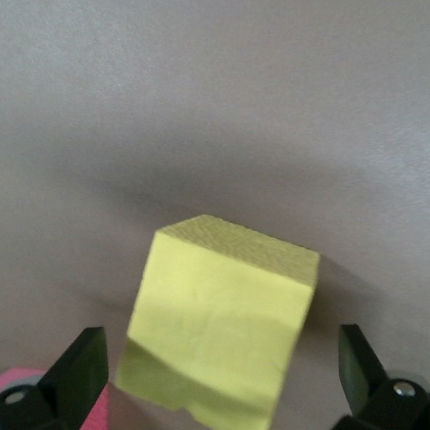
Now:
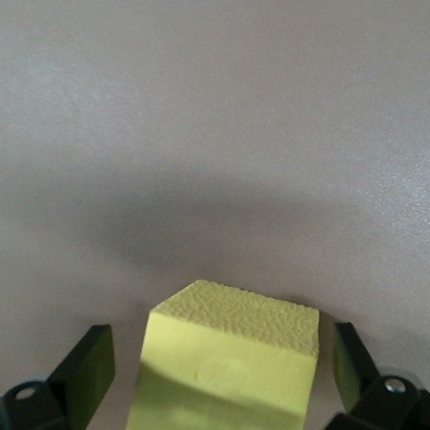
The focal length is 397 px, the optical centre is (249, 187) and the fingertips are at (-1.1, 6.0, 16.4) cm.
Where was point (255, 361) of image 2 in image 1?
[252, 285]
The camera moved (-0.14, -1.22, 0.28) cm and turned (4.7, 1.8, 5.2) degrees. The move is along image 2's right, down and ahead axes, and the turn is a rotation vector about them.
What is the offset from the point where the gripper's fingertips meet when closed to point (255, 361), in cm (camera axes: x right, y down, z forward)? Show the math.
Same point in image 1: (252, 285)
Lens distortion: small
Without the rotation = (252, 285) rotated by (-4.7, -1.8, -5.2) degrees = (250, 320)
Disparity in y = 320 - 361 = -41 px
Pixels from centre = 320 - 187 = 133 px
Depth = (focal length · move down - pixels from centre · move ahead) / disparity = (397 · (-1.22) - 133 · 0.28) / (-41) = (-484.34 - 37.24) / (-41) = -521.58 / (-41) = 12.7 cm
Right of the camera = (x - centre x) · depth / focal length = (255 - 249) · 12.7 / 397 = 0.2 cm
Down from the camera = (y - centre y) · depth / focal length = (361 - 187) · 12.7 / 397 = 5.6 cm
Offset = (right, down, depth) - fingertips = (0.2, 5.6, 12.7) - (-1.1, 6.0, 16.4) = (1.3, -0.4, -3.7) cm
Between the fingers? maybe
